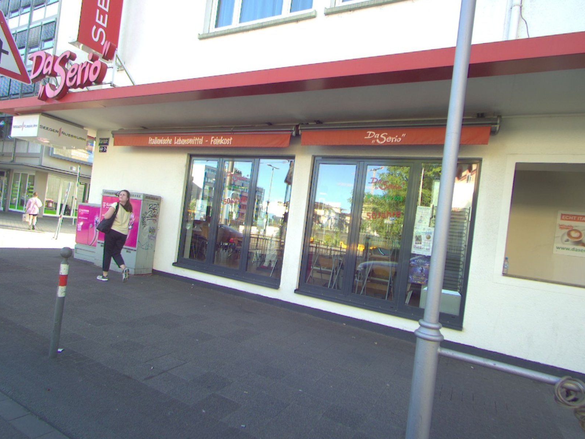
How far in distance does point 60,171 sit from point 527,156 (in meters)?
26.0

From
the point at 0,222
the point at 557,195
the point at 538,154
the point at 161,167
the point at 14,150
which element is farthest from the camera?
the point at 14,150

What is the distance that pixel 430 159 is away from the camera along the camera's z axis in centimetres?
567

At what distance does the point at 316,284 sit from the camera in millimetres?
7690

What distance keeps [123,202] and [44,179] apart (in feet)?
72.5

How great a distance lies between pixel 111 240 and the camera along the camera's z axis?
6655 millimetres

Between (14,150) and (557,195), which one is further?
(14,150)

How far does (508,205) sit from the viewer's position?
510 cm

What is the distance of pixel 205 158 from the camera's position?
7658mm

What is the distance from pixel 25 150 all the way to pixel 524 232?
29860mm

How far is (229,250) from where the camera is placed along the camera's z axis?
37.9ft

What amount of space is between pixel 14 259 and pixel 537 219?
10.7 m

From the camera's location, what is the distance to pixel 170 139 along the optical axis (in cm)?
754

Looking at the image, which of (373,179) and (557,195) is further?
(557,195)

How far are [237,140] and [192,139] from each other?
111 cm

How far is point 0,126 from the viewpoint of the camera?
27403mm

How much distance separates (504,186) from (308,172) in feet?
9.83

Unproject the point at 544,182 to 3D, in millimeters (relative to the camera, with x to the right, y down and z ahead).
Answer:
(4501, -631, 6649)

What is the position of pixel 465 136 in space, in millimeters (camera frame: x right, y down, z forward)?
(984, -452, 2109)

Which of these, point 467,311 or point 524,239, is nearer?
point 467,311

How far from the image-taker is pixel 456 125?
6.75ft

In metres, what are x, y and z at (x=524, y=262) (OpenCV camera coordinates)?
(4.18, 0.75, 6.66)

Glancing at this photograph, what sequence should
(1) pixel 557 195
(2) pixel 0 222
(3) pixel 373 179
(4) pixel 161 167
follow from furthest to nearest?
1. (2) pixel 0 222
2. (4) pixel 161 167
3. (1) pixel 557 195
4. (3) pixel 373 179
